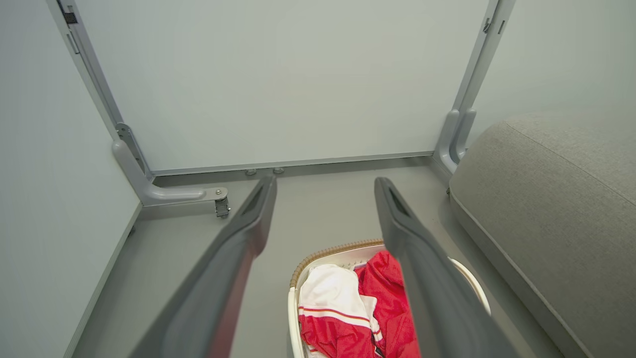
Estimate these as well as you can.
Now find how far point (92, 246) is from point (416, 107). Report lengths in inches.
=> ~33.7 in.
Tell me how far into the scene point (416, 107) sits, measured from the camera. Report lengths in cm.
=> ~74.6 cm.
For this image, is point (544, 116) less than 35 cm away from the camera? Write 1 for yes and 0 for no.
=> 0
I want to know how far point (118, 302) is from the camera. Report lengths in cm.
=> ~49.1 cm.
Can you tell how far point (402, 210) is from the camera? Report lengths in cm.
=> ~8.7 cm.
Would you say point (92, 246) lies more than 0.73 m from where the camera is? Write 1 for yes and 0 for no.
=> 0
